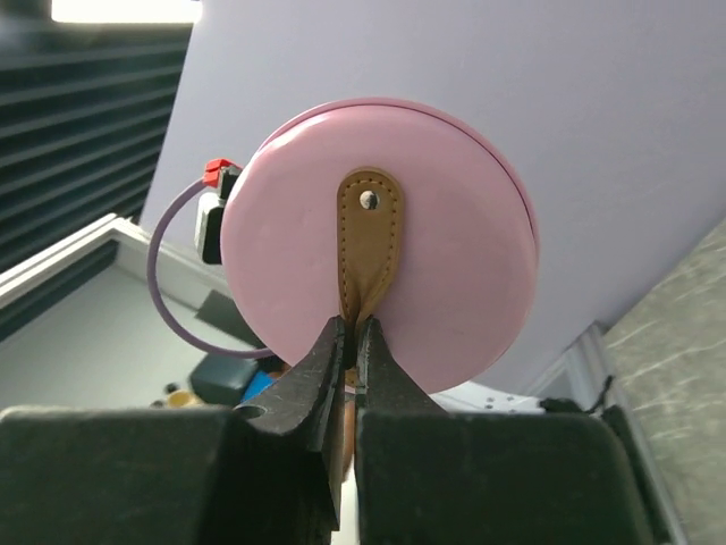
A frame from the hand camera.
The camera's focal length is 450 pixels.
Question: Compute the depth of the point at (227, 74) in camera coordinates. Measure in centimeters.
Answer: About 72.7 cm.

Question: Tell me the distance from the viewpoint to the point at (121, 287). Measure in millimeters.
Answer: About 3622 mm.

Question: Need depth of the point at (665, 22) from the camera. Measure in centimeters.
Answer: About 58.3 cm.

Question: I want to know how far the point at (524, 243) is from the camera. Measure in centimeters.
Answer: About 12.8 cm.

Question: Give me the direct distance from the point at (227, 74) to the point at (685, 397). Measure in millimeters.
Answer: About 819 mm.

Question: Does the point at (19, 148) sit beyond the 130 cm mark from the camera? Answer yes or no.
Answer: Yes.

